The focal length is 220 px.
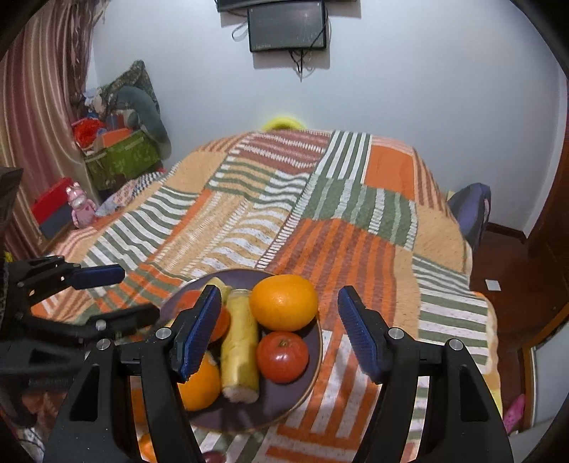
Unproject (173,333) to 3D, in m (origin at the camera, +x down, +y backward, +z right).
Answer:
(0.038, -0.073, -0.041)

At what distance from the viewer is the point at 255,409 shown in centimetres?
15.2

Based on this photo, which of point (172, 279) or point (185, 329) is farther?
point (172, 279)

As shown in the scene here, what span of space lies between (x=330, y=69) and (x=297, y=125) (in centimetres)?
38.6

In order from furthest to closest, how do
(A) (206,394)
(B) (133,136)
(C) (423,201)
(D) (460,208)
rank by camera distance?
(B) (133,136) > (D) (460,208) > (C) (423,201) > (A) (206,394)

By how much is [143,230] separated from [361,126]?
115.1 centimetres

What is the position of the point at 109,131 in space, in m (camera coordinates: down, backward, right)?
(-0.699, -1.018, -1.122)

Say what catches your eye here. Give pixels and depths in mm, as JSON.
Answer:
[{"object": "stuffed toy", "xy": [139, 107], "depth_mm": 1084}, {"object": "dark purple plate", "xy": [285, 402], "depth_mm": 152}]

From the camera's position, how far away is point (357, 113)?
100.1cm

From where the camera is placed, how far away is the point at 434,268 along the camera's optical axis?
294 mm

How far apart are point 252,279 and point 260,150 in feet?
1.08

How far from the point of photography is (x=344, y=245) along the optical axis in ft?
1.03

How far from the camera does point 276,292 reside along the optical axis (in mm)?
190

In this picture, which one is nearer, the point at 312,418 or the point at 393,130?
the point at 312,418

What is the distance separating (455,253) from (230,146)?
0.54m

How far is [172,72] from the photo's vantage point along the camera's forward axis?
102.6cm

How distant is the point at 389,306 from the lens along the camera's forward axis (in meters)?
0.22

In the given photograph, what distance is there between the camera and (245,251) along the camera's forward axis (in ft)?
1.03
